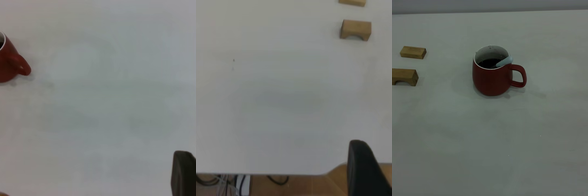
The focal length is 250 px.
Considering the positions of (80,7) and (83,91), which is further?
(80,7)

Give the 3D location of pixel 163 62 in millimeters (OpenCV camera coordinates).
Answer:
(156, -85, 583)

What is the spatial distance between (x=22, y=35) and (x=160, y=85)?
0.358 metres

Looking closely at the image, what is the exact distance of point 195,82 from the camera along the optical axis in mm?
555

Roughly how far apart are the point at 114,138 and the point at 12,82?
10.24 inches

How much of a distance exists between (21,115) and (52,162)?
122mm

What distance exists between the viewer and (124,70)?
572 mm

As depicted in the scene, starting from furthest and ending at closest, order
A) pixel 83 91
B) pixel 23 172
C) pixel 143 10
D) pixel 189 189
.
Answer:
pixel 143 10 > pixel 83 91 > pixel 23 172 > pixel 189 189

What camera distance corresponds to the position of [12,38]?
622 millimetres

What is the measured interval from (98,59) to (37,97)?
0.547 feet

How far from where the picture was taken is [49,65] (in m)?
0.581

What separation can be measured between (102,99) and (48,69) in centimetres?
14.6

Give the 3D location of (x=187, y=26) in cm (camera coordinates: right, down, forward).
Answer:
(23.2, -18.7, 64.0)

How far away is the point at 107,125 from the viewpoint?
506 mm

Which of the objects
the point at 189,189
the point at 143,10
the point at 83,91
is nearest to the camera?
the point at 189,189

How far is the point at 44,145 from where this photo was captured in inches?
19.23

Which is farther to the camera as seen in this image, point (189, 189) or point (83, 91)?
point (83, 91)

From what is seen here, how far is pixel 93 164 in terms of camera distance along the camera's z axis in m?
0.468

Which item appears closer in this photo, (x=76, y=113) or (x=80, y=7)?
(x=76, y=113)

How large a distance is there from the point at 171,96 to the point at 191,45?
161 mm

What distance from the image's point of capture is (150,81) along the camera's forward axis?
55.7 cm

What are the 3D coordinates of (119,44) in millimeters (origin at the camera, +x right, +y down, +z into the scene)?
(52, -132, 611)

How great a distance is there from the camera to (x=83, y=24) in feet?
2.118
